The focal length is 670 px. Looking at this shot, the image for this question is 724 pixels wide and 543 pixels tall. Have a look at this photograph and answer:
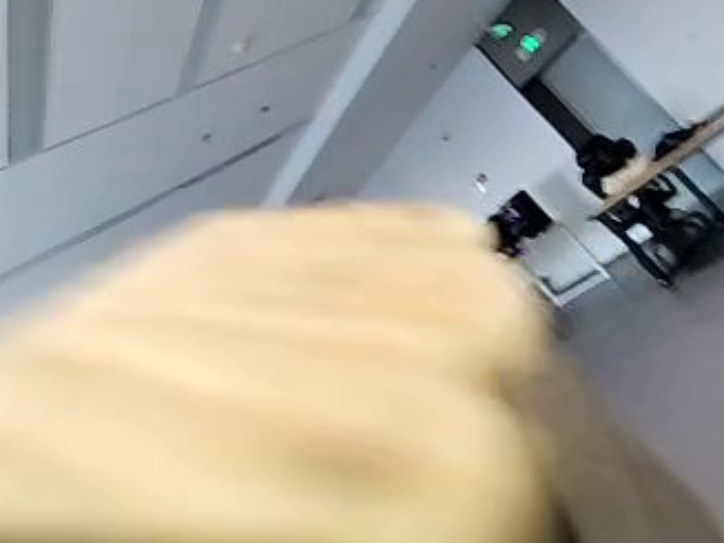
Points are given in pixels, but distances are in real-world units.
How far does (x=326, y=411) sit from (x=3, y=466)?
0.030 meters

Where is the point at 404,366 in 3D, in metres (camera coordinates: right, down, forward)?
(0.005, 0.011, 0.077)

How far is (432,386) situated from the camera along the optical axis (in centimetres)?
7.5

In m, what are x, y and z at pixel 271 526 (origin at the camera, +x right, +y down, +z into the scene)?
(-0.008, 0.022, 0.059)

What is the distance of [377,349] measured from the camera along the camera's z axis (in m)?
0.079

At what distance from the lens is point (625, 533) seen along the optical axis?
6.9 cm

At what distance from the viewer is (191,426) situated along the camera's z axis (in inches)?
2.57

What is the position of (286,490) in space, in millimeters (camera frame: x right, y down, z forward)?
(-7, 20, 61)

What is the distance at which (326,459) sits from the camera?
0.065m

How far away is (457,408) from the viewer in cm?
7.4

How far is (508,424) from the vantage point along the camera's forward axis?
74 millimetres

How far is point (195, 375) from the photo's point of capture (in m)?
0.071

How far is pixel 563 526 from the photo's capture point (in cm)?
7.0
